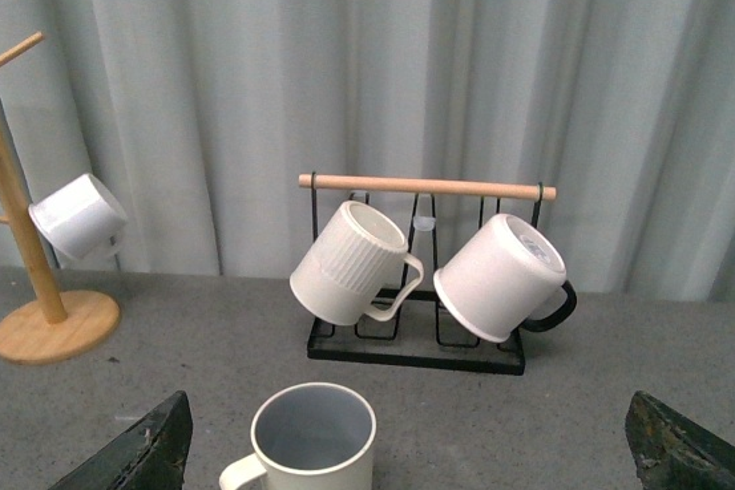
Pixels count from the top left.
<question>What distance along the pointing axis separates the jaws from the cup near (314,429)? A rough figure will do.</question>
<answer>22 centimeters</answer>
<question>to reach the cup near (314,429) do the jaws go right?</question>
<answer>no</answer>
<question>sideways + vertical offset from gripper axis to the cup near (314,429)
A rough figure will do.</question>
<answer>4 centimeters left, 23 centimeters down</answer>
